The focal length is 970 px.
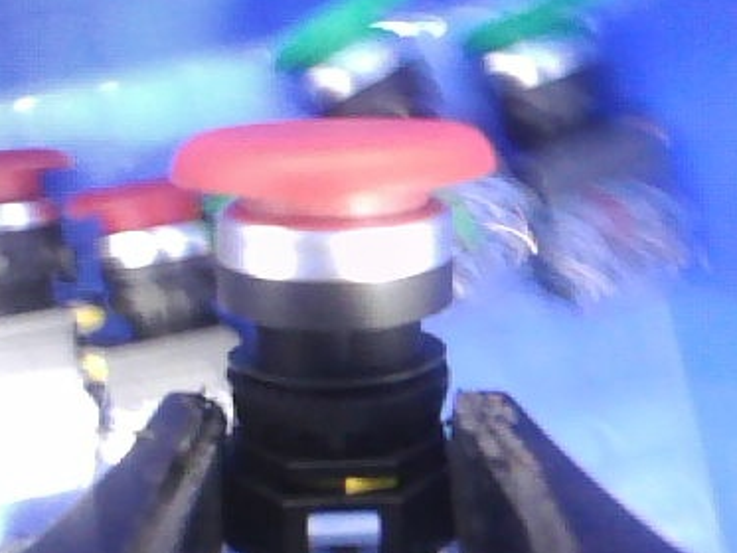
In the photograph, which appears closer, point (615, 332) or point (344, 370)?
point (344, 370)

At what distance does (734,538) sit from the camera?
0.260 metres

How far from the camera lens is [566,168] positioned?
236 millimetres

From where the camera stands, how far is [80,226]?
0.230 meters

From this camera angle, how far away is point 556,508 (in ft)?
0.283

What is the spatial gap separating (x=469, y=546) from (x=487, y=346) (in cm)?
15.4

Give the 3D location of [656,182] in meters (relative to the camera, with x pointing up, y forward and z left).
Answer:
(0.023, 0.241, -0.070)

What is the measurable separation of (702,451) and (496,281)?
0.069 meters

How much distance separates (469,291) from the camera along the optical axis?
25.9 cm

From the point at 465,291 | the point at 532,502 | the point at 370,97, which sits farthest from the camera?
the point at 465,291

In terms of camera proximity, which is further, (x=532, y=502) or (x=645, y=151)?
(x=645, y=151)

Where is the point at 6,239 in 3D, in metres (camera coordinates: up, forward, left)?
(0.008, 0.212, 0.080)

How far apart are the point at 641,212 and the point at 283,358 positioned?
6.18 inches

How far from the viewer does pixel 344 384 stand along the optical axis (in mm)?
105

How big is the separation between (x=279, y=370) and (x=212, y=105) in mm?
153

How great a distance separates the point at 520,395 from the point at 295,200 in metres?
0.172

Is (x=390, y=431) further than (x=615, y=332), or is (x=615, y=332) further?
(x=615, y=332)

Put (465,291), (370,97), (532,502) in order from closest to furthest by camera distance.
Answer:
(532,502) → (370,97) → (465,291)

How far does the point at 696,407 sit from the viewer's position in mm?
258

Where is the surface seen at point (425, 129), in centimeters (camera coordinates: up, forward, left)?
(1.7, 11.1, -0.7)

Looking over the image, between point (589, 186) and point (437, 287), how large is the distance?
5.47 inches

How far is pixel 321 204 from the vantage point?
0.335 ft

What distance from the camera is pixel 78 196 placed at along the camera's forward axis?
22.7cm
